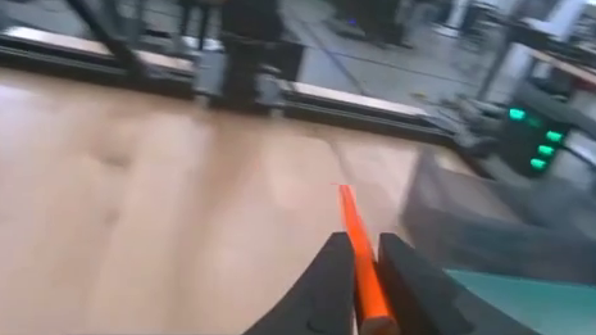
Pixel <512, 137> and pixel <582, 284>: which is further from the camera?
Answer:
Pixel <512, 137>
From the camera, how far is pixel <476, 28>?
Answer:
Around 4238 millimeters
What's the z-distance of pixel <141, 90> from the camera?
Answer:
Around 587 millimeters
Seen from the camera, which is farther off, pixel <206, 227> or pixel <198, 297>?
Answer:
Pixel <206, 227>
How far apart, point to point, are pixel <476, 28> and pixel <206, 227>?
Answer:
Around 4556 millimeters
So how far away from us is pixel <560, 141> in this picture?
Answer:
Around 3094 millimeters
